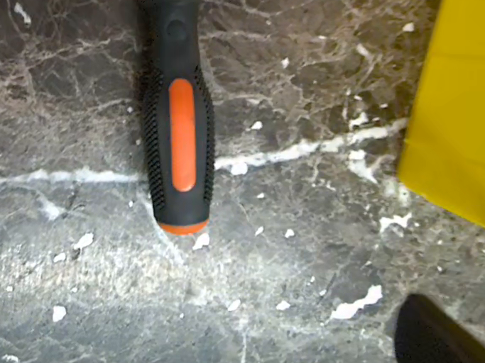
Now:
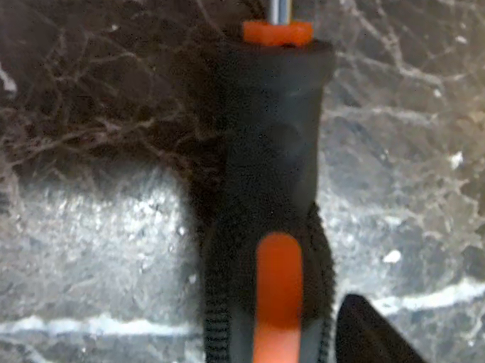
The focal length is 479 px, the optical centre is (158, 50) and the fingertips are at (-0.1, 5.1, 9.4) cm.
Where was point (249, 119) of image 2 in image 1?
[159, 22]
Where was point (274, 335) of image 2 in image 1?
[181, 133]
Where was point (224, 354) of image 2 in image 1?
[156, 148]
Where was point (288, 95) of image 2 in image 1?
[178, 4]
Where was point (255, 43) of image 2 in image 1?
out of view
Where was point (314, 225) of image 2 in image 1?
[199, 77]
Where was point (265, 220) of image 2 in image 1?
[172, 74]
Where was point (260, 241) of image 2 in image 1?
[170, 84]
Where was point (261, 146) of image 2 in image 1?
[167, 34]
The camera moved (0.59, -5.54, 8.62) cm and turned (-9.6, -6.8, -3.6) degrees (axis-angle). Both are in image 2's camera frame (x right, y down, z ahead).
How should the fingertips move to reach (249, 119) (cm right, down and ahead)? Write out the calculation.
In image 1: (159, 22)
Lens distortion: small
With the camera's turn undone = (159, 22) rotated by (9.6, 6.8, 3.6) degrees = (221, -59)
Shift in y = -59 − 119 = -178 px
Pixels from centre = -59 − 50 = -109 px
Depth = (focal length × move down − pixels from centre × move ahead) / shift = (479 × (-5.54) − (-109) × 8.62) / (-178) = (-2653.66 − (-939.58)) / (-178) = -1714.08 / (-178) = 9.6 cm
Right of the camera = (x − centre x) × depth / focal length = (249 − 158) × 9.6 / 479 = 1.8 cm
Down from the camera = (y − centre y) × depth / focal length = (119 − 50) × 9.6 / 479 = 1.4 cm
From the fingertips = (right, down, depth) − fingertips = (1.8, 1.4, 9.6) − (-0.1, 5.1, 9.4) = (1.9, -3.7, 0.2) cm
Is that point where the fingertips would close? no
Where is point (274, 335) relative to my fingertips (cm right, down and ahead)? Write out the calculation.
In image 1: (181, 133)
Lens distortion: small
With the camera's turn undone = (181, 133) rotated by (9.6, 6.8, 3.6) degrees = (235, 55)
Shift in y = 55 − 335 = -280 px
Pixels from centre = 55 − 50 = 5 px
Depth = (focal length × move down − pixels from centre × move ahead) / shift = (479 × (-5.54) − 5 × 8.62) / (-280) = (-2653.66 − 43.1) / (-280) = -2696.76 / (-280) = 9.6 cm
Right of the camera ≈ 2.3 cm
Down from the camera ≈ 5.4 cm
From the fingertips = (right, down, depth) − fingertips = (2.3, 5.4, 9.6) − (-0.1, 5.1, 9.4) = (2.4, 0.3, 0.2) cm
Is that point where the fingertips would close? maybe
